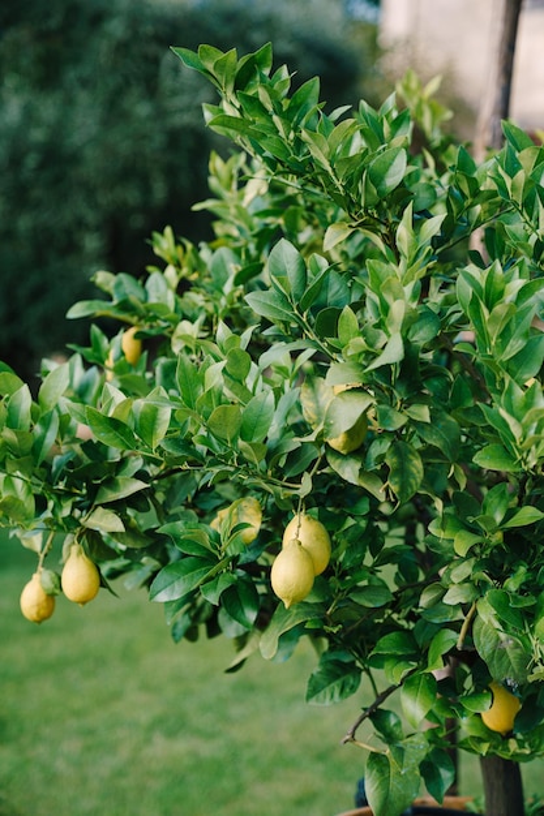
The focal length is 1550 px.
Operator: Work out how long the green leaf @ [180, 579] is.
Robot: 0.3 feet or so.
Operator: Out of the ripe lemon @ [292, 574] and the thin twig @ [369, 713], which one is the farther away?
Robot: My answer is the thin twig.
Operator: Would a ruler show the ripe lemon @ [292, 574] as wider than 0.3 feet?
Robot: no
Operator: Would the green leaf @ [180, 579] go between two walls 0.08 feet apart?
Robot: no
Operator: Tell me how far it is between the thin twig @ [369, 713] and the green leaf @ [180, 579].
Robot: Close to 1.2 feet.
